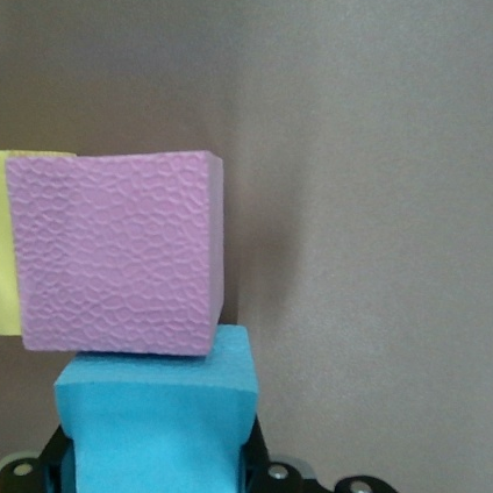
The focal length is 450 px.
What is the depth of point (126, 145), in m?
0.185
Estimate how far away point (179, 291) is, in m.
0.130
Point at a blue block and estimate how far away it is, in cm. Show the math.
Location: (157, 424)
Edge pixels: (75, 447), (248, 435)
Size in the image = √((248 - 75)² + (447 - 435)²) = 173 px
Real size ≈ 5.1 cm
Distance = focal length × real size / size in the image = 450 × 5.1 / 173 = 13.3 cm
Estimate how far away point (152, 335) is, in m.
0.134
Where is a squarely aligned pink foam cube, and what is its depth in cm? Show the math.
Location: (119, 235)
Edge pixels: (115, 156), (115, 351)
Size in the image = 351 - 156 = 195 px
Real size ≈ 5.7 cm
Distance = focal length × real size / size in the image = 450 × 5.7 / 195 = 13.2 cm
